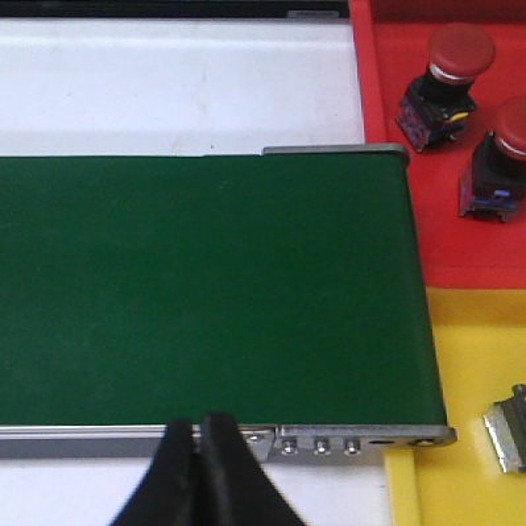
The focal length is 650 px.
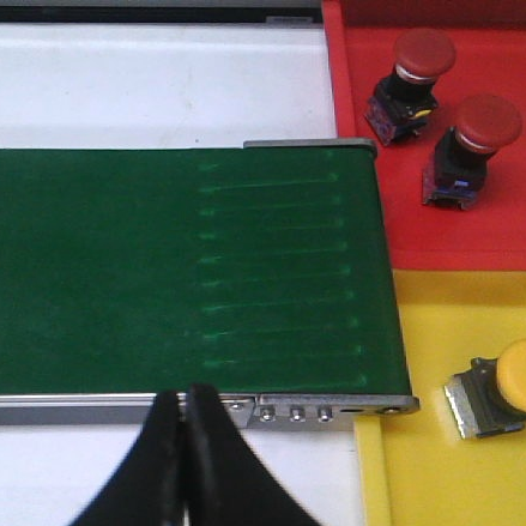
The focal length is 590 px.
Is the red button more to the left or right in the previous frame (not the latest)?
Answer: right
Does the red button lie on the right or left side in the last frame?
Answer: right
